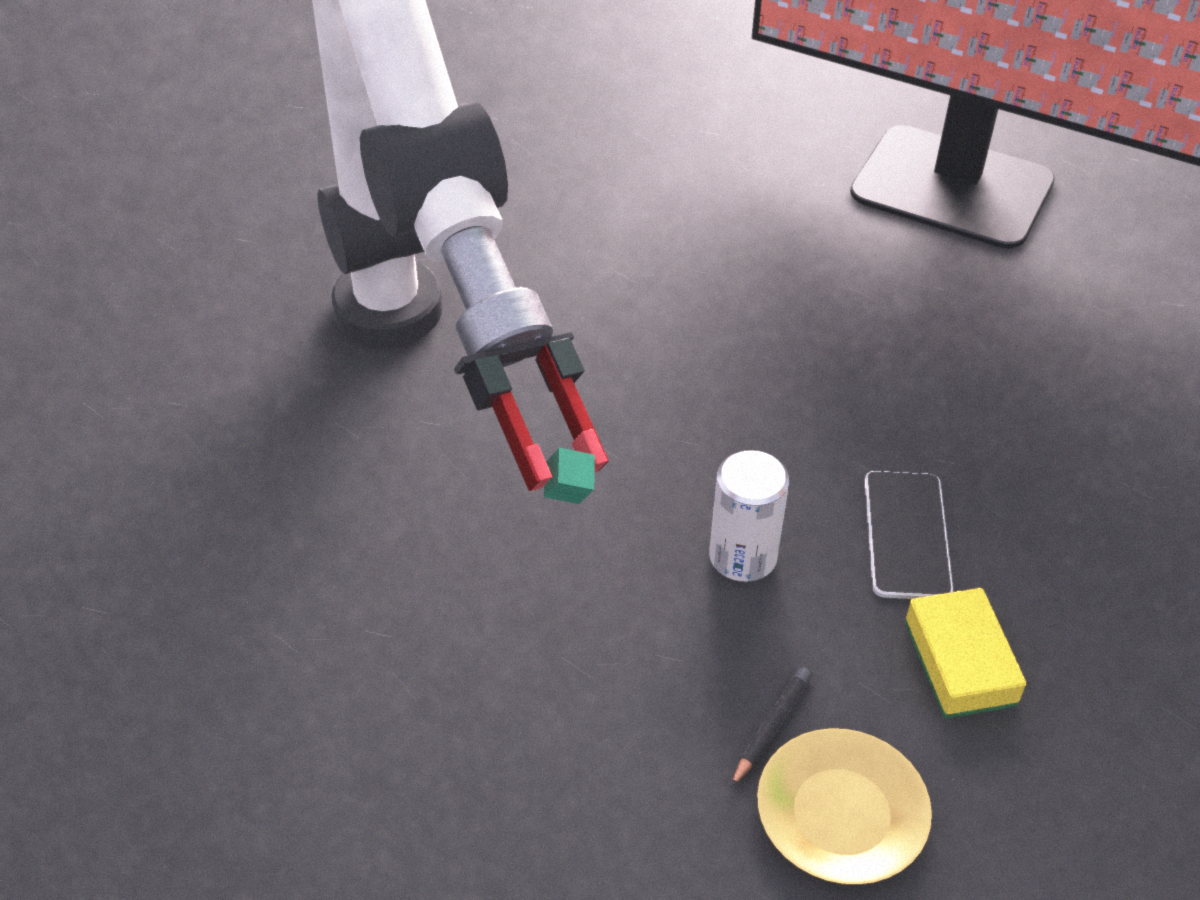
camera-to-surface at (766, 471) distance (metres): 1.4
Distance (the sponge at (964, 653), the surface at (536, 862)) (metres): 0.4
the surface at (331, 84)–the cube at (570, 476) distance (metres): 0.5
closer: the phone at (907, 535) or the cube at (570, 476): cube
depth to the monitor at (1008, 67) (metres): 1.7
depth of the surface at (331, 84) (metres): 1.4
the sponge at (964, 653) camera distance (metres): 1.3
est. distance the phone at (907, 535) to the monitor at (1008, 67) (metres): 0.6
